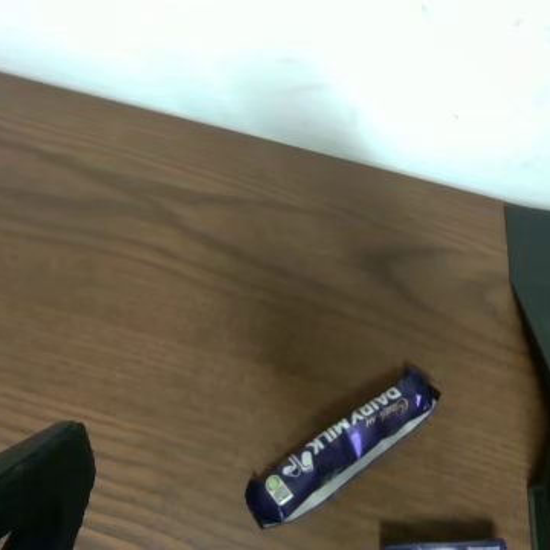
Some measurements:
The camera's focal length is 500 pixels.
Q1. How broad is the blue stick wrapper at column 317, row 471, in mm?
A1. 36 mm.

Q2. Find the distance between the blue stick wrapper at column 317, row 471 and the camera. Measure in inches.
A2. 12.3 in.

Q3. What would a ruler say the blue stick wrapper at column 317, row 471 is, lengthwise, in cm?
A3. 14.5 cm.

